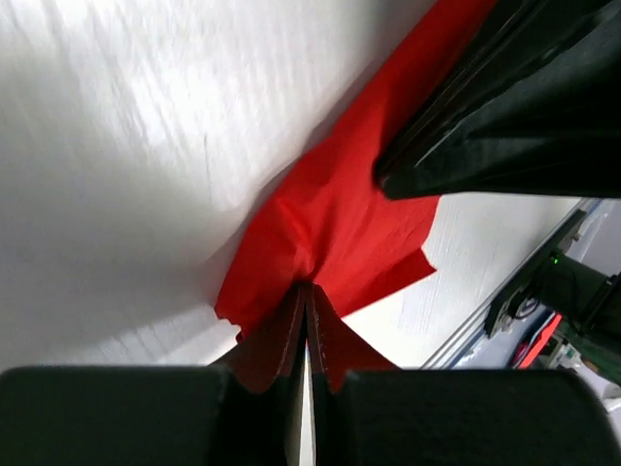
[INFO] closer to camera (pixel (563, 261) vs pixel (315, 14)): pixel (315, 14)
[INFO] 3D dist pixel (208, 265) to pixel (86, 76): 62 mm
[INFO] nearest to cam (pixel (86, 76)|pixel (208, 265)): pixel (86, 76)
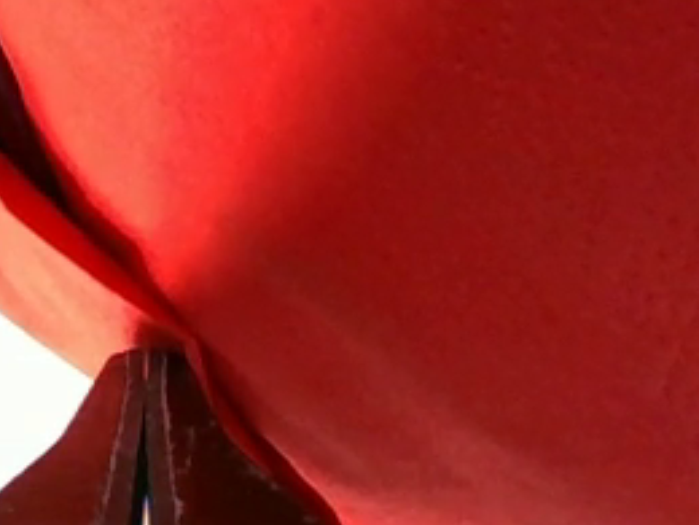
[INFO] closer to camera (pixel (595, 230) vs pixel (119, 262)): pixel (595, 230)
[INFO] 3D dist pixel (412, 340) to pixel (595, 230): 31 mm
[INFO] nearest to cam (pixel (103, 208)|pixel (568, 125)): pixel (568, 125)
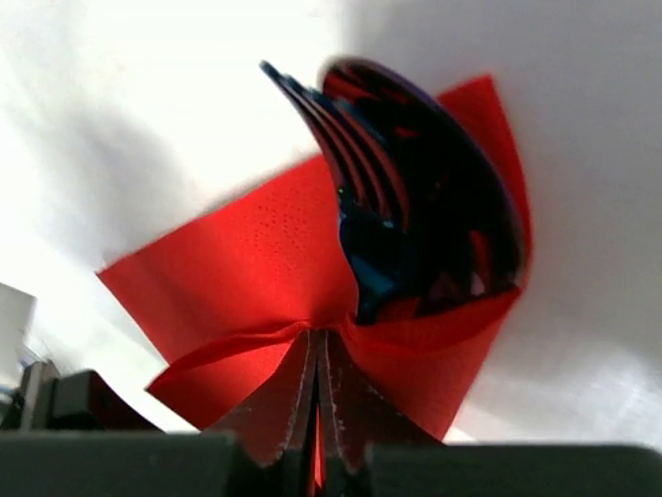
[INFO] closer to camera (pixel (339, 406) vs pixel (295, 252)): pixel (339, 406)
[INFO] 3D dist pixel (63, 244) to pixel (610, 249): 244 mm
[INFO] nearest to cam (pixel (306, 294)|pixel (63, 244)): pixel (306, 294)
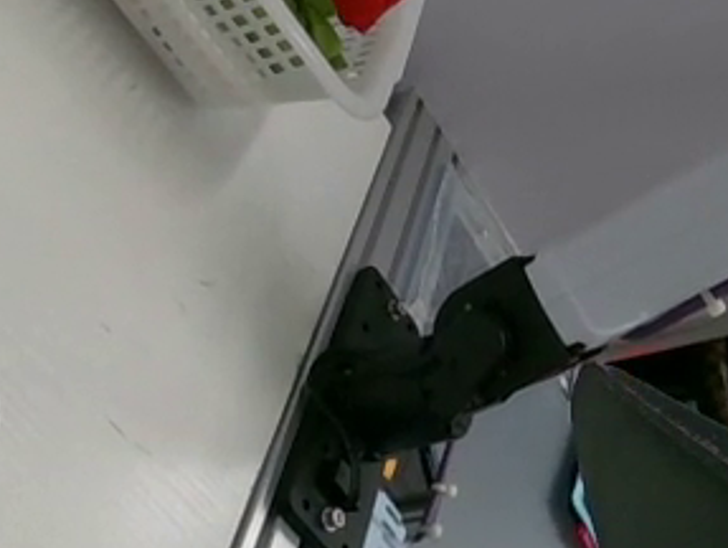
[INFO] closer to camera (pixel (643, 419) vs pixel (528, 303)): pixel (643, 419)
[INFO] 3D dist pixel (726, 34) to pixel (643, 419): 666 mm
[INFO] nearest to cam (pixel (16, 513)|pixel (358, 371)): pixel (16, 513)
